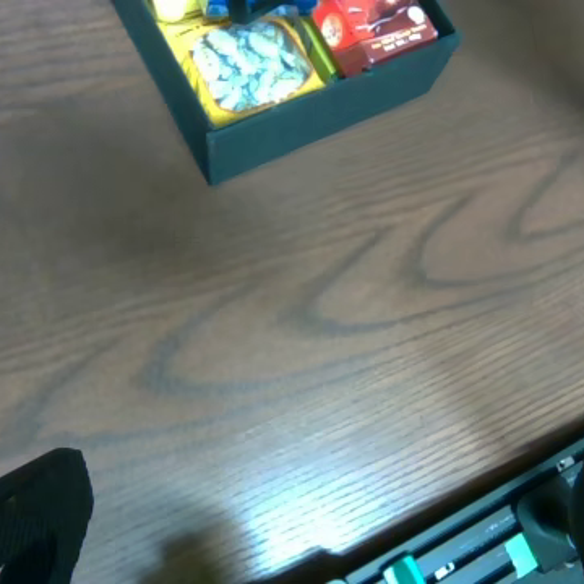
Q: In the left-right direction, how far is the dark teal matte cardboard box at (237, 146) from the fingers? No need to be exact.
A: Left: 6 cm.
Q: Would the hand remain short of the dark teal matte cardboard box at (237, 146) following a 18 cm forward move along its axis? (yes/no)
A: Yes.
